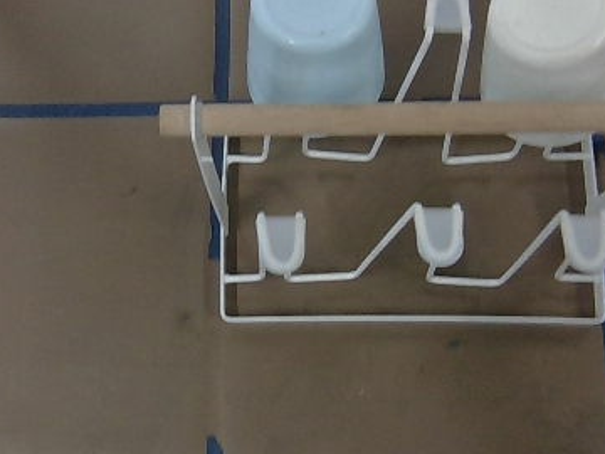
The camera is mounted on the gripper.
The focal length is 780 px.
Depth estimate for pixel column 521, row 163, please. -> approx. 19.9 in
Depth estimate for pixel column 301, row 34, please. -> approx. 14.0 in
Depth estimate for pixel column 219, row 197, please. -> approx. 17.1 in
Depth estimate for pixel column 110, row 217, please. -> approx. 19.6 in
Depth estimate for pixel column 589, row 84, please. -> approx. 14.6 in
